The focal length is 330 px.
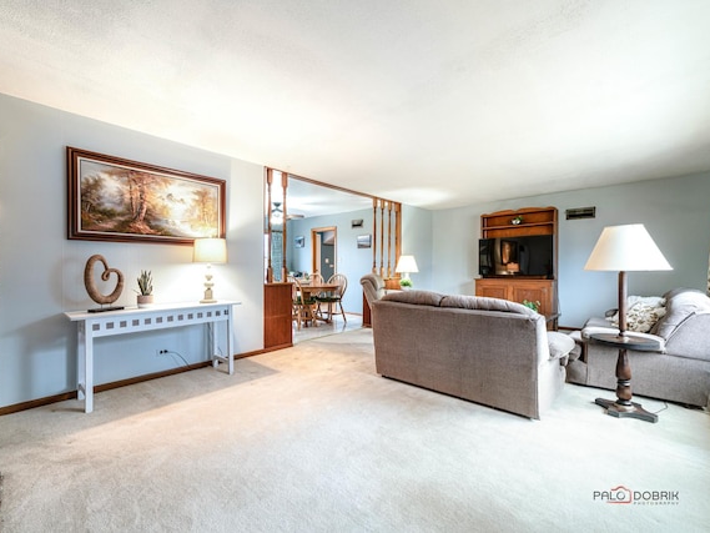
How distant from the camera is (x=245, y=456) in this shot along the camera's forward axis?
1.86m

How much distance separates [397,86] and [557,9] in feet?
3.15

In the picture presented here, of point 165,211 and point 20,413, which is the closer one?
point 20,413

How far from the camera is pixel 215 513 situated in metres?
1.42

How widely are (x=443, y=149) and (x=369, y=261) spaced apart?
4.07 meters

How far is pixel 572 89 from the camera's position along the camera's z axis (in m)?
2.39

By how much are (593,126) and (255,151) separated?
10.9 feet

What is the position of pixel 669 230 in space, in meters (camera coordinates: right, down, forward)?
(4.58, -0.53, 5.00)

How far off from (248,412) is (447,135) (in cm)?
302

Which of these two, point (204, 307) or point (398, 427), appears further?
point (204, 307)

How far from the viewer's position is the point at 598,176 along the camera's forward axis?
4.85 meters

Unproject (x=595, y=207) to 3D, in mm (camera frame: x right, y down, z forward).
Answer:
(3954, -968, 5581)

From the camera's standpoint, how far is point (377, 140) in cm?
332

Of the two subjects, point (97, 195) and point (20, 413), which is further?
point (97, 195)

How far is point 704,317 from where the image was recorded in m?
2.64

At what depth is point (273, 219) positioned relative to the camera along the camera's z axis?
316 inches

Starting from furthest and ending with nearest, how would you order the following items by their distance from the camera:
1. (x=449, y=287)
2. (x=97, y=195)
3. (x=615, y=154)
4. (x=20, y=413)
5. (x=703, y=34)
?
(x=449, y=287), (x=615, y=154), (x=97, y=195), (x=20, y=413), (x=703, y=34)

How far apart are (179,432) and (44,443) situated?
2.59 feet

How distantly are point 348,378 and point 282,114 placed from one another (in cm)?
249

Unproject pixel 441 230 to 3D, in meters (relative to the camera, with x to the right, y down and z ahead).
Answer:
(1.91, -0.81, 7.43)

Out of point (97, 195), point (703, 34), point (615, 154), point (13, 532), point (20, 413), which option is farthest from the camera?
point (615, 154)

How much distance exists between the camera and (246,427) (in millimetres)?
2191

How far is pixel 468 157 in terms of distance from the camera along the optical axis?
392 centimetres
